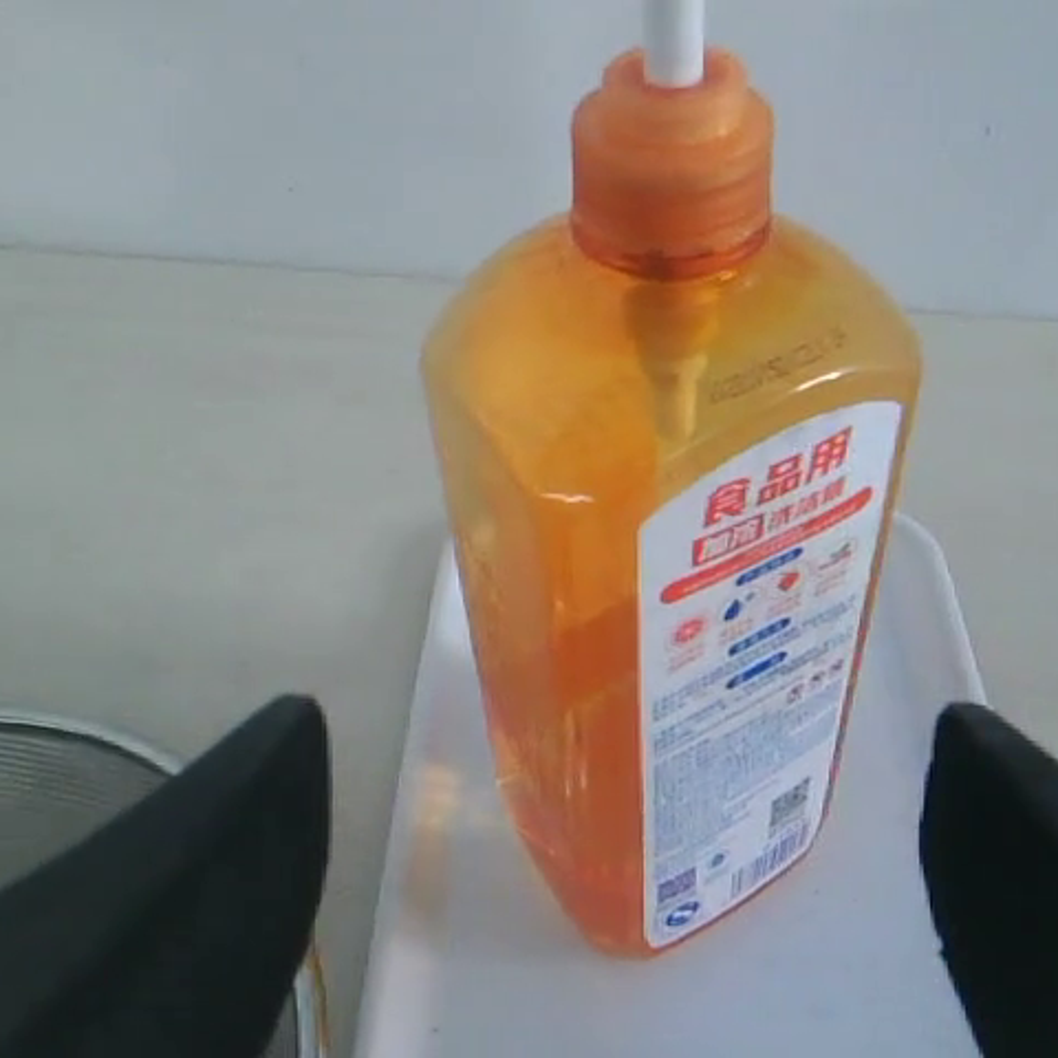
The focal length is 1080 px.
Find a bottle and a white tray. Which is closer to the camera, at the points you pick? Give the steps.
Bottle: pixel (673, 384), depth ≈ 18.4 cm
White tray: pixel (823, 968), depth ≈ 31.5 cm
Compare the depths: 18.4 < 31.5
Closer: bottle
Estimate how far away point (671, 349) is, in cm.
18.5
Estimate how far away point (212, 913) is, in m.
0.09
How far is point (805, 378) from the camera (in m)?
0.19
